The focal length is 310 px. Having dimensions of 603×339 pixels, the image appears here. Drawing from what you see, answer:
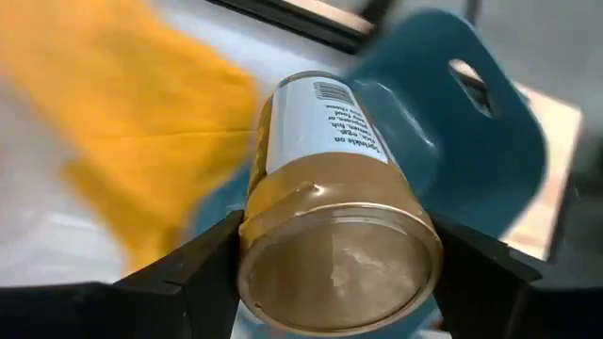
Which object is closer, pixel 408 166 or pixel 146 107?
pixel 146 107

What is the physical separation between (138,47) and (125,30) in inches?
0.69

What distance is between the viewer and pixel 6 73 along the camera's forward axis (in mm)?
240

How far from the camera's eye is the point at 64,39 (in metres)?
0.246

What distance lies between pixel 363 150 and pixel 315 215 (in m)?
0.031

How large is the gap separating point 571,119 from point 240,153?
1.442ft

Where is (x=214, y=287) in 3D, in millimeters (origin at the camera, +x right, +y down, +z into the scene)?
(-22, 28, 72)

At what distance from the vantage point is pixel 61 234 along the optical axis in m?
0.286

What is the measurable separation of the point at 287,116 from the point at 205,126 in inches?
6.58

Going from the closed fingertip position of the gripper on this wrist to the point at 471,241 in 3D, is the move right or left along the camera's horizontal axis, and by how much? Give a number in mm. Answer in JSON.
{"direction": "right", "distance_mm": 31}

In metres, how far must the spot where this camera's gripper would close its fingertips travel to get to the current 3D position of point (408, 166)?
0.258

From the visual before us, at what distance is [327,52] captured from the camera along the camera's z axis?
0.331 metres

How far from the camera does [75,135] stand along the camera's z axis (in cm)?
24.2

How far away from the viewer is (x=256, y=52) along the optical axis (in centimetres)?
31.4

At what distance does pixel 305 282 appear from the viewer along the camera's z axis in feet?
0.278

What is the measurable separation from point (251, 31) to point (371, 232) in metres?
0.291

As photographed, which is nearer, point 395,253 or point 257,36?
point 395,253

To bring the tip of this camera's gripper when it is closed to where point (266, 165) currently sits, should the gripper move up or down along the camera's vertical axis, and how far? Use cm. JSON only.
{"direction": "up", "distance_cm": 2.0}

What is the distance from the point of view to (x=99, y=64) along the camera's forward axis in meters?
0.250

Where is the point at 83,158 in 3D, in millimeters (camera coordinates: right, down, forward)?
(-180, -10, 243)

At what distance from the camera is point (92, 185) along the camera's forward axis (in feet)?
0.936

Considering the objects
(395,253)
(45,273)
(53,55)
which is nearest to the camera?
(395,253)

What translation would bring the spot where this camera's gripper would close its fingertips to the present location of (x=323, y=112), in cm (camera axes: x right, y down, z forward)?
(-0.4, -4.0, 0.6)

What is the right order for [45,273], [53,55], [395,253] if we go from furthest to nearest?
1. [45,273]
2. [53,55]
3. [395,253]

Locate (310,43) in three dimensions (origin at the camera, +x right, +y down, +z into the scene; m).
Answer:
(0.004, -0.136, 0.326)

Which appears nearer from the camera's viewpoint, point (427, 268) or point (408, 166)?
point (427, 268)

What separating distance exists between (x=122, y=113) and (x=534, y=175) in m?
0.351
